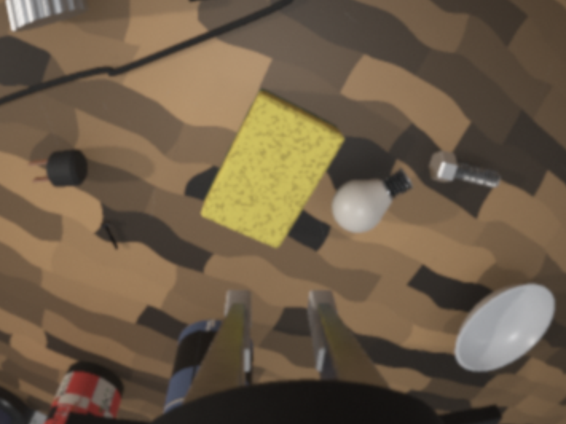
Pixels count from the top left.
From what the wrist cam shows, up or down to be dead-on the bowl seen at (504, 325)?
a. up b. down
b. down
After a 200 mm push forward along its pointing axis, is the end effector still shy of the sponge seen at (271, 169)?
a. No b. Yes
a. No
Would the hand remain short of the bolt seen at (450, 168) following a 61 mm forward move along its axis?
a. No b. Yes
b. Yes
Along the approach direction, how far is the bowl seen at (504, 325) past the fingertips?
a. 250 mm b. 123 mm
b. 123 mm
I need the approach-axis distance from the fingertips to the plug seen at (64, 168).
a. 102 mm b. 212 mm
a. 102 mm
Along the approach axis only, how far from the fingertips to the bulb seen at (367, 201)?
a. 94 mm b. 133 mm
a. 94 mm
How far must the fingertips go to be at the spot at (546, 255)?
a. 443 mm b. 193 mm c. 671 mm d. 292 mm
d. 292 mm
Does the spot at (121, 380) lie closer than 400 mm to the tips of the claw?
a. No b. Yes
b. Yes
